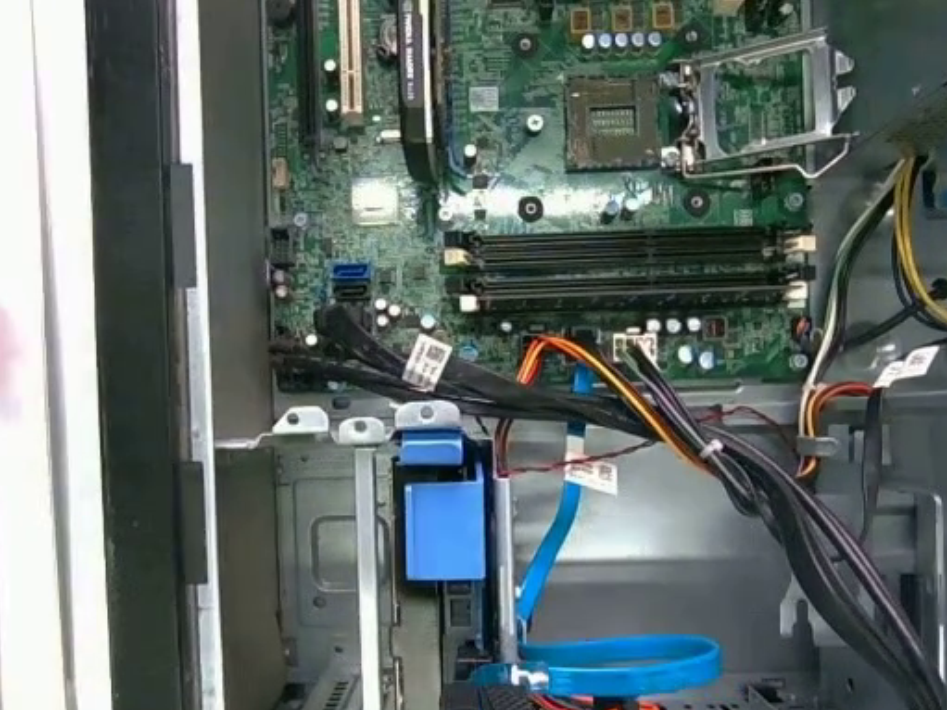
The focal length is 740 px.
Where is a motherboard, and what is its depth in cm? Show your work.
Position in the image: (480, 184)
Opposite edges: (269, 181), (807, 181)
Apparent size = 807 - 269 = 538 px
Real size ~ 24.2 cm
Distance = focal length * real size / apparent size = 740 * 24.2 / 538 = 33.3 cm
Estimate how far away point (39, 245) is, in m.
0.363
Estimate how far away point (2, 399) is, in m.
0.365
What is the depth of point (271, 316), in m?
0.334
